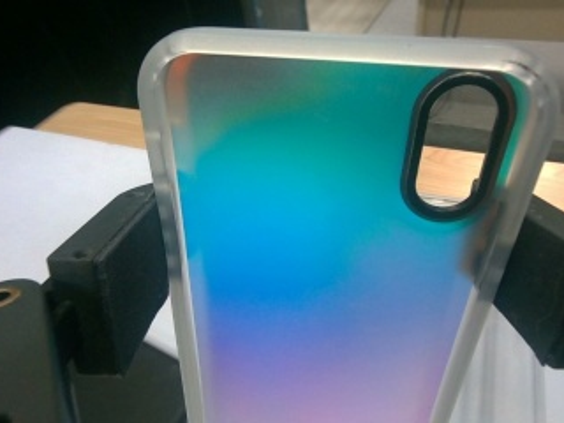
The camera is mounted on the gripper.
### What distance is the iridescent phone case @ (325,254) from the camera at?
The depth of the iridescent phone case @ (325,254) is 0.087m.

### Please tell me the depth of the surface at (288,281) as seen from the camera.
From the viewpoint of this photo, the surface at (288,281) is 0.092m away.

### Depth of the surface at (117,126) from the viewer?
The depth of the surface at (117,126) is 0.570m.

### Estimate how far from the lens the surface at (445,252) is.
The depth of the surface at (445,252) is 0.083m.

